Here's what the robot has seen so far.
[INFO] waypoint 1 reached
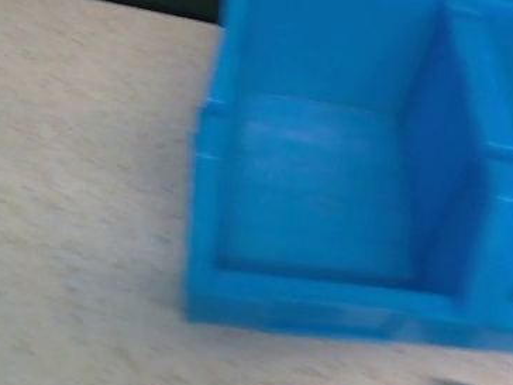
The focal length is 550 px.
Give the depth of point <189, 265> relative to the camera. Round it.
26 cm
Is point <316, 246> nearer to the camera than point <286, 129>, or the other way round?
point <316, 246>
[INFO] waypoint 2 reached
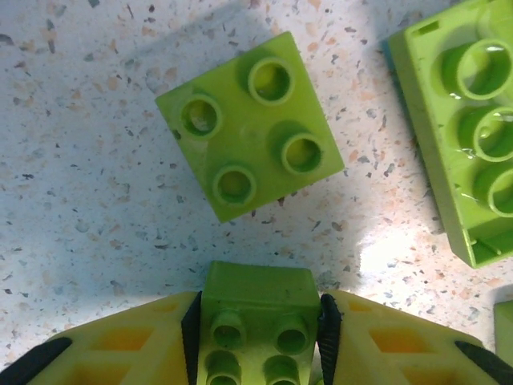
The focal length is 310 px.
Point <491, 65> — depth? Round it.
7 cm
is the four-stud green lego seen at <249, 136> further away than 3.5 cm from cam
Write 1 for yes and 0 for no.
1
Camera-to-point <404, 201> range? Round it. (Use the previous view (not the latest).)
39 cm
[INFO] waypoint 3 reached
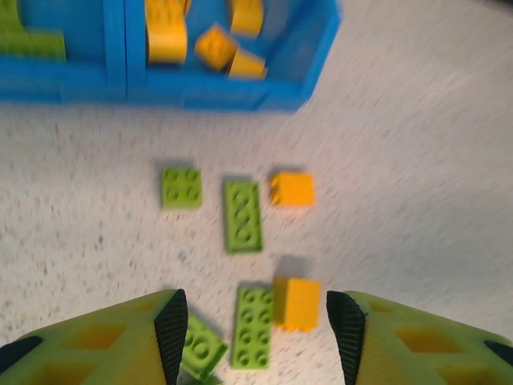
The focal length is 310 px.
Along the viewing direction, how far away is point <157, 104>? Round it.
25 cm
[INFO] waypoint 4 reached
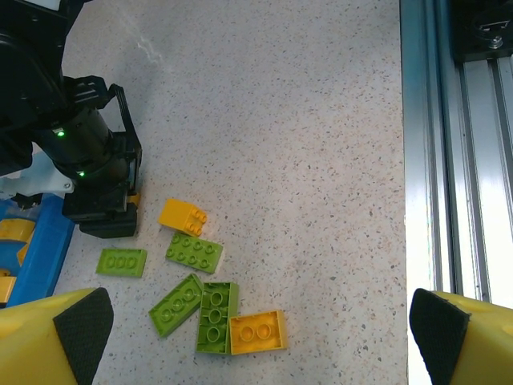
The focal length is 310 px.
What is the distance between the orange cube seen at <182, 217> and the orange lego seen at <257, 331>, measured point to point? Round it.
14 cm
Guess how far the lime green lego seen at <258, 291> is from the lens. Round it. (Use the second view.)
9 cm
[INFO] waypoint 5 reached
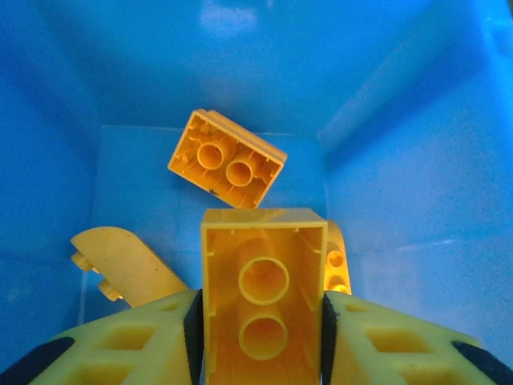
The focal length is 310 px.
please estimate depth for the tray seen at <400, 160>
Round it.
12 cm
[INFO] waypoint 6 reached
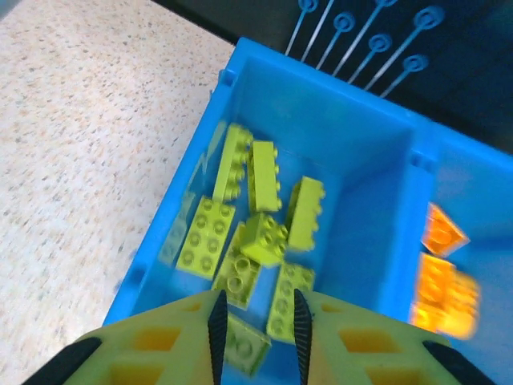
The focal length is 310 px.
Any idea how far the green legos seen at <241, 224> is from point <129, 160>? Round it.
12 cm
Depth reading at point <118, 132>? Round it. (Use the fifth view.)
16 cm
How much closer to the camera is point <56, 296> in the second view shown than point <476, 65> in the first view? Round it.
22 cm
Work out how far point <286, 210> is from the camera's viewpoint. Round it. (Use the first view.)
37 cm
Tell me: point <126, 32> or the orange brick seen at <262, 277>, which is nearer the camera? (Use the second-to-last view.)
the orange brick seen at <262, 277>
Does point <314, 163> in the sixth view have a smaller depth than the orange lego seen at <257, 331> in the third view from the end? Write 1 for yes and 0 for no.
0
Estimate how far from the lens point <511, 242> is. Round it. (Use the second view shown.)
8 cm
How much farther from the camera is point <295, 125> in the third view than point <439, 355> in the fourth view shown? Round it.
25 cm
